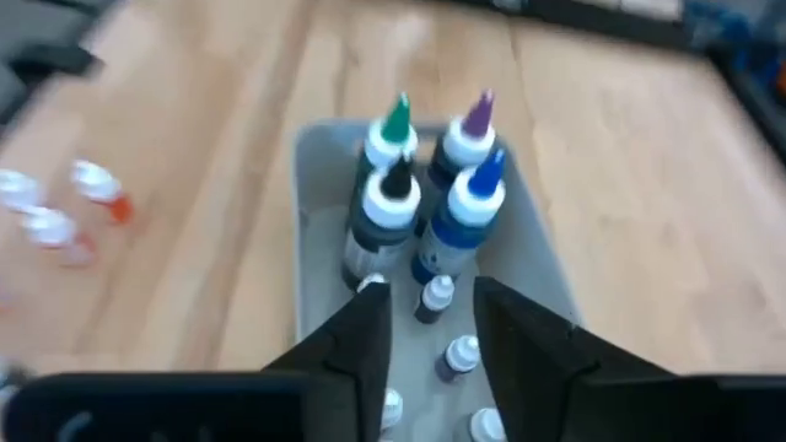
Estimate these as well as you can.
In a horizontally flipped print of this photo, which half, right or left, should you tell a friend to check for the part of the tray at column 517, row 259?
1. left 2. right
1.
To spot the small white-capped bottle at column 53, row 232 near the end of an edge-to-edge sweep of the photo, should the sweep begin at the right or left edge?
1. right 2. left
1.
